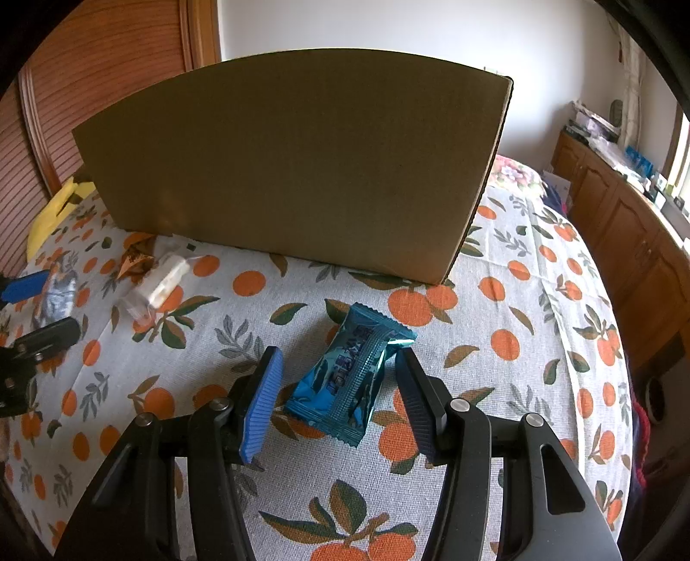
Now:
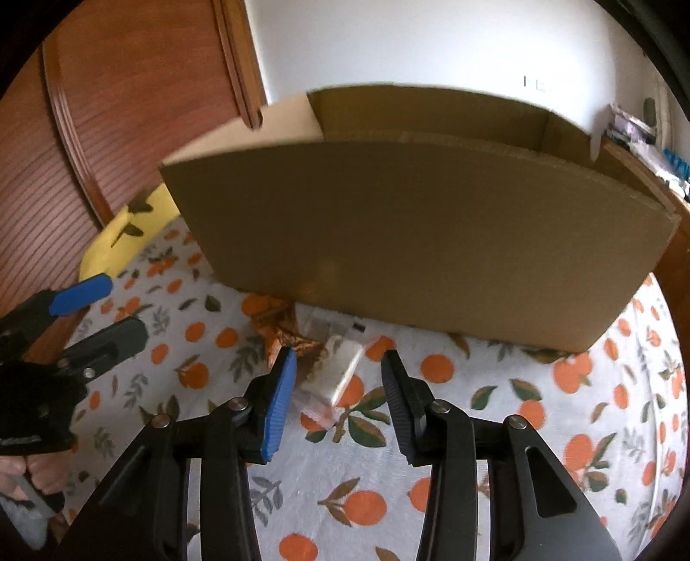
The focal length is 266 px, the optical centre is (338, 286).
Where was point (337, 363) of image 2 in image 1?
[160, 272]
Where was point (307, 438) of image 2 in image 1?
[133, 339]
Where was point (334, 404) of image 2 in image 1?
[156, 308]
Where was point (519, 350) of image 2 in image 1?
[346, 272]
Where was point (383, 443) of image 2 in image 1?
[183, 345]
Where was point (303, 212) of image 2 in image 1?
[139, 147]
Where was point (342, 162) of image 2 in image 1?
[150, 105]
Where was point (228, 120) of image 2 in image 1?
hidden
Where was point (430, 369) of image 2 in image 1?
[242, 283]
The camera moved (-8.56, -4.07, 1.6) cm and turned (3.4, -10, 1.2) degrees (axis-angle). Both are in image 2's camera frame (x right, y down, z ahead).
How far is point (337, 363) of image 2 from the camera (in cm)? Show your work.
In image 1: (160, 272)
Lens distortion: too large to triangulate
Depth by eye ≈ 14.3 cm
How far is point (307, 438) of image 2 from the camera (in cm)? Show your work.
In image 1: (133, 339)
Lens distortion: too large to triangulate
Depth by eye ≈ 12.8 cm
